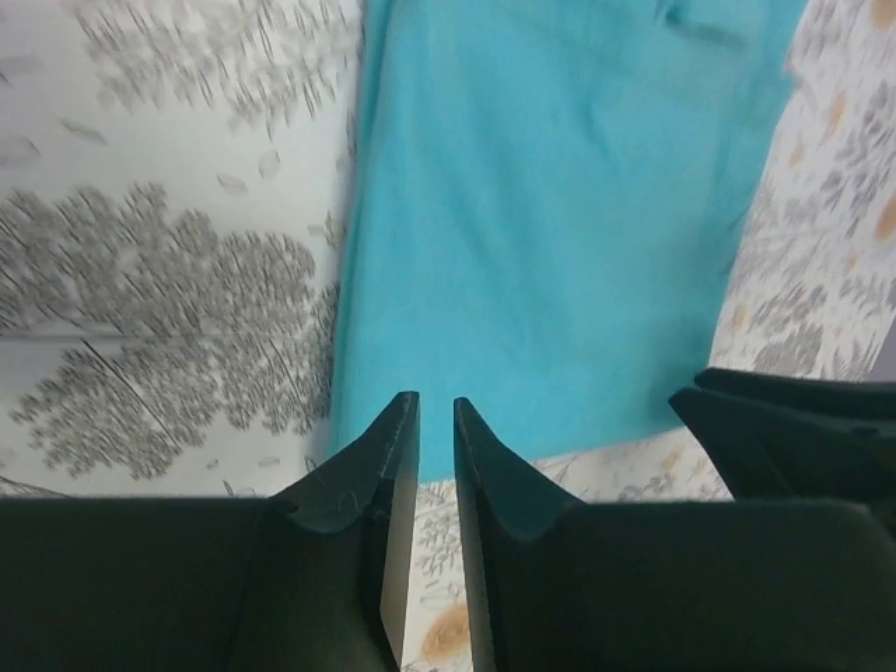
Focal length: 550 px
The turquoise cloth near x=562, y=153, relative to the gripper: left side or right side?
right
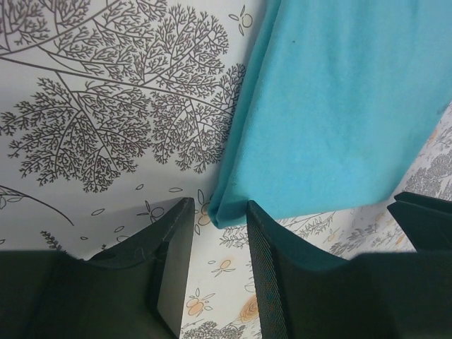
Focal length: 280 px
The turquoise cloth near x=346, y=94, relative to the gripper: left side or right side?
right
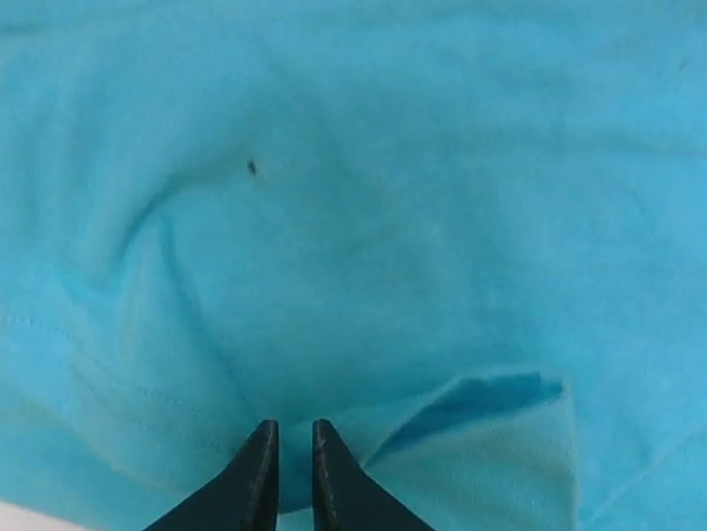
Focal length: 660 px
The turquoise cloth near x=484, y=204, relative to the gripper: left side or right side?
right
